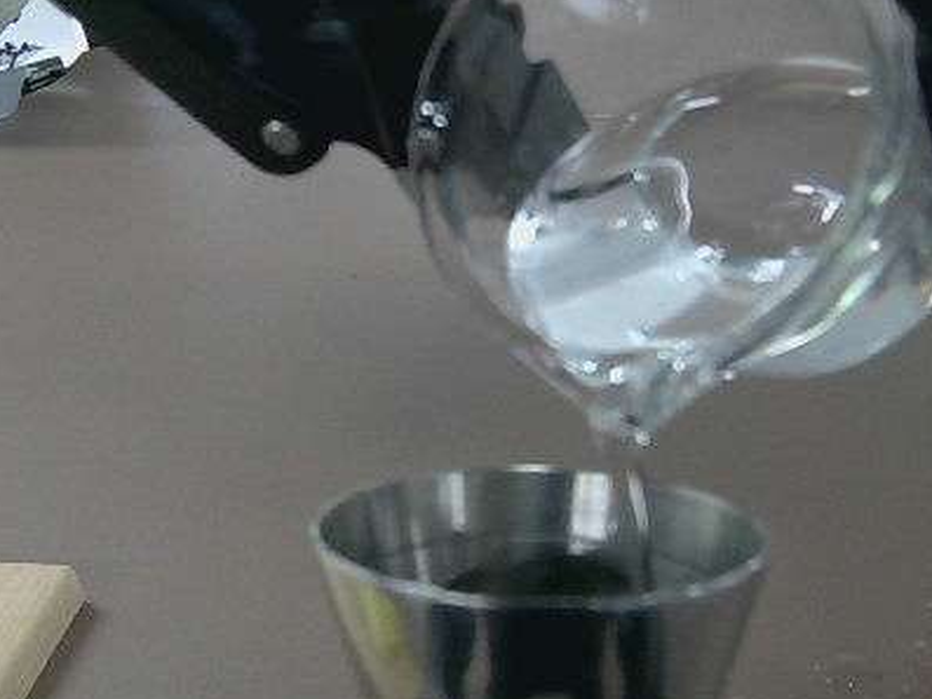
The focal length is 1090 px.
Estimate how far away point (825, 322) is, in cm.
11.4
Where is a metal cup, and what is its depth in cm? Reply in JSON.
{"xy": [543, 695], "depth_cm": 10.1}
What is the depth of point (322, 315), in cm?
52.6
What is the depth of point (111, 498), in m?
0.423
